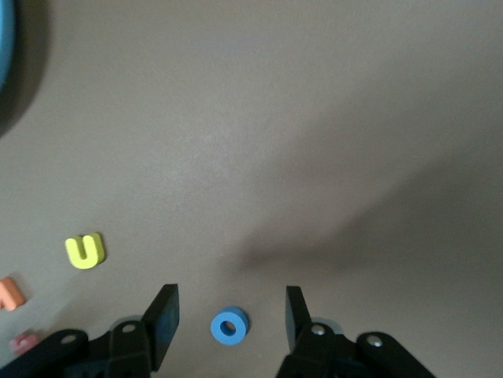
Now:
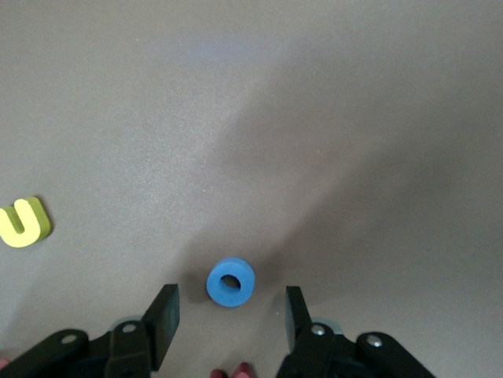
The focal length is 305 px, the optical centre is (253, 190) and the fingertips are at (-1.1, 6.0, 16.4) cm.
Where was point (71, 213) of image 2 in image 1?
[121, 246]
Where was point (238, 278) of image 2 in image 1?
[234, 325]
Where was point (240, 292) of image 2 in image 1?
[235, 335]
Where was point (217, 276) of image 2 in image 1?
[219, 321]
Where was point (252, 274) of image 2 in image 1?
[245, 323]
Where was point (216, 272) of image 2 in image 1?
[219, 317]
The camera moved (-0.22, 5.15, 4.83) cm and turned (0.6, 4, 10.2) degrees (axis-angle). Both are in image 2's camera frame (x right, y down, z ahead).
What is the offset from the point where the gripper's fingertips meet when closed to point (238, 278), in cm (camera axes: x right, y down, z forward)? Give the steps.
Same point in image 1: (234, 325)
Lens distortion: small
Corrected for the turn = (234, 325) rotated by (-0.6, -4, -10.2) degrees = (237, 333)
Parallax in y = 333 - 278 = 55 px
Pixels from centre = 333 - 190 = 143 px
Depth = (focal length * move down - pixels from centre * move ahead) / parallax = (305 * 5.15 - 143 * 4.83) / 55 = (1570.75 - 690.69) / 55 = 880.06 / 55 = 16.0 cm
Right of the camera = (x - centre x) * depth / focal length = (238 - 253) * 16.0 / 305 = -0.8 cm
Down from the camera = (y - centre y) * depth / focal length = (278 - 190) * 16.0 / 305 = 4.6 cm
From the fingertips = (right, down, depth) - fingertips = (-0.8, 4.6, 16.0) - (-1.1, 6.0, 16.4) = (0.3, -1.4, -0.4) cm
Is that point where the fingertips would close? maybe
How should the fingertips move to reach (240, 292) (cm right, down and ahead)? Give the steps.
Same point in image 1: (235, 335)
Lens distortion: small
Corrected for the turn = (235, 335) rotated by (-0.6, -4, -10.2) degrees = (240, 342)
Parallax in y = 342 - 292 = 50 px
Pixels from centre = 342 - 190 = 152 px
Depth = (focal length * move down - pixels from centre * move ahead) / parallax = (305 * 5.15 - 152 * 4.83) / 50 = (1570.75 - 734.16) / 50 = 836.59 / 50 = 16.7 cm
Right of the camera = (x - centre x) * depth / focal length = (240 - 253) * 16.7 / 305 = -0.7 cm
Down from the camera = (y - centre y) * depth / focal length = (292 - 190) * 16.7 / 305 = 5.6 cm
From the fingertips = (right, down, depth) - fingertips = (-0.7, 5.6, 16.7) - (-1.1, 6.0, 16.4) = (0.4, -0.4, 0.3) cm
Is that point where the fingertips would close? yes
